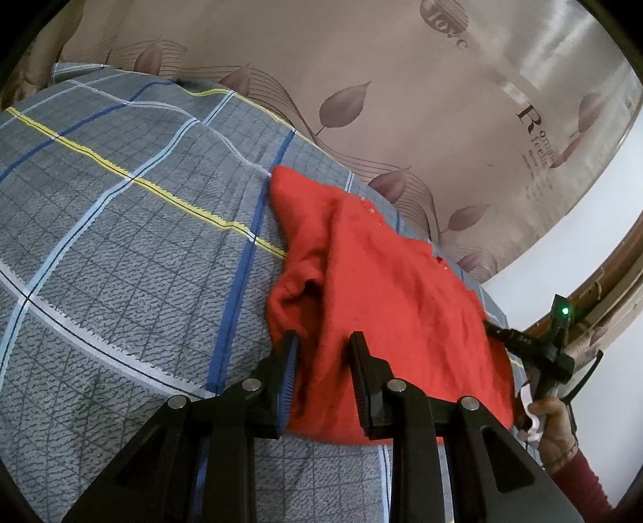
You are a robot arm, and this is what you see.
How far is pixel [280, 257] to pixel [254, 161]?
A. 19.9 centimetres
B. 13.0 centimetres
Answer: B. 13.0 centimetres
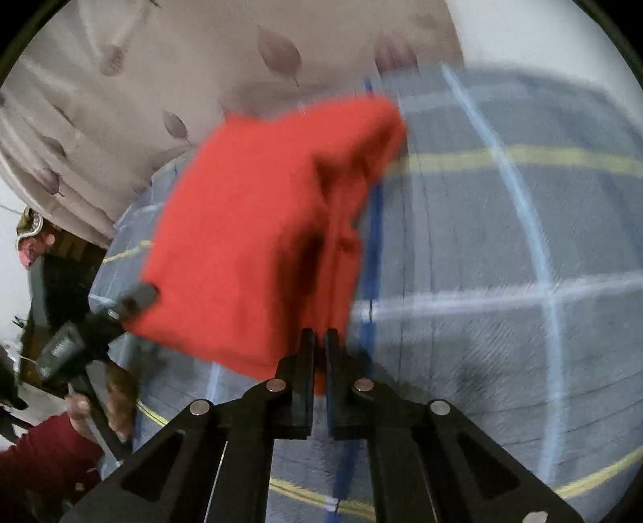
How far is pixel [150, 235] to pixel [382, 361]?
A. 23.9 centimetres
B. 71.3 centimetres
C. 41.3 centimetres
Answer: C. 41.3 centimetres
